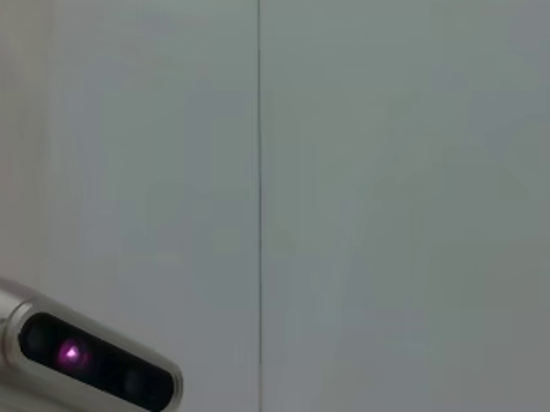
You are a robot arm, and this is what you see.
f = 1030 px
The estimated depth of point (207, 325) from the camera is 0.825 m.
Seen from the camera, point (325, 199) lies at a depth of 0.722 m.
Measured point to point, point (520, 98) and point (94, 130) are 0.532 m apart.
Of point (520, 98) and point (70, 120), the more distant from the viewpoint is point (70, 120).
The depth of point (94, 130) is 1.015 m.
